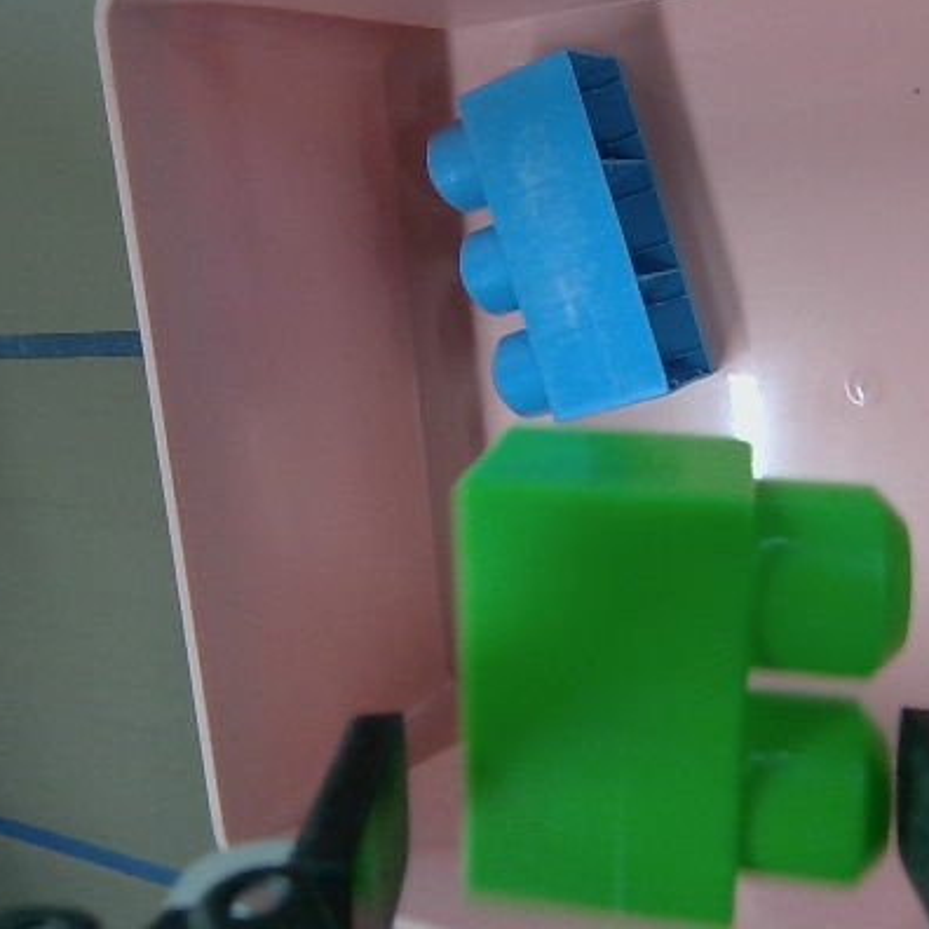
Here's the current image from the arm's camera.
Input: Horizontally in the frame, is the hand to the right or left of the blue block at [545, 148]?
Output: Right.
Input: To get to the blue block at [545, 148], which way along the depth axis does the green block at [622, 554] move, closer to the camera or farther from it?
Output: Farther.
Input: To get the green block at [622, 554] onto the blue block at [545, 148], is the required image direction down or up?
Output: Up.
